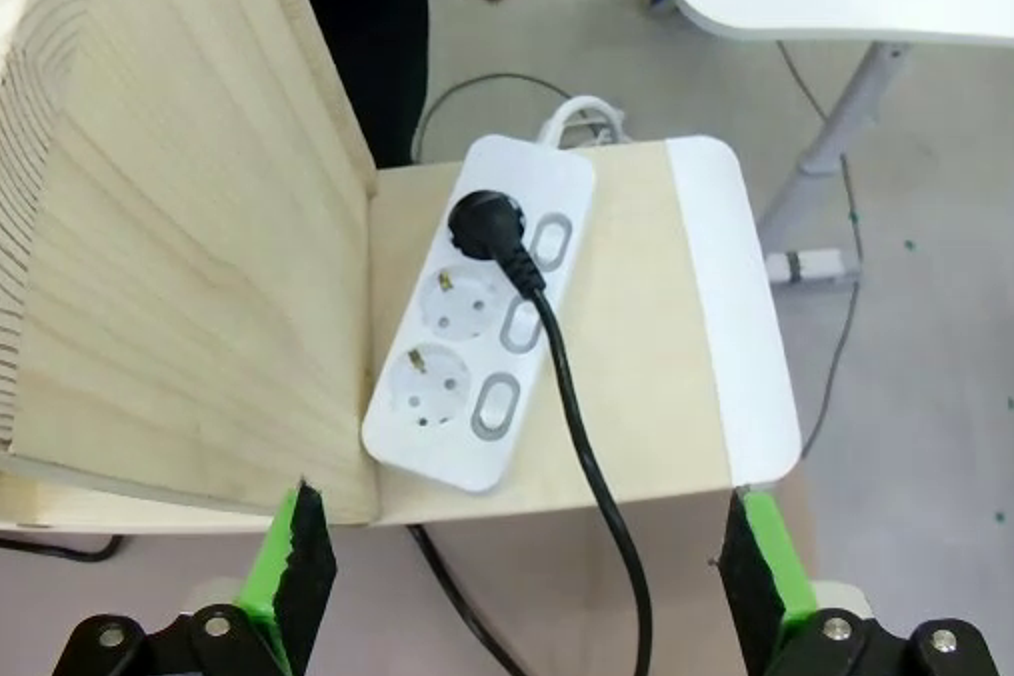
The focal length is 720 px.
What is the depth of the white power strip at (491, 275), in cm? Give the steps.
True span ~ 17.4 cm
Endpoints: (425, 475), (535, 144)
Apparent span = sqrt((535 - 425)**2 + (475 - 144)**2) = 349 px
Distance = focal length * true span / apparent span = 720 * 17.4 / 349 = 35.9 cm
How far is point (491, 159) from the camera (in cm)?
36.8
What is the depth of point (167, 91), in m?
0.155
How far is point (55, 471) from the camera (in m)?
0.102
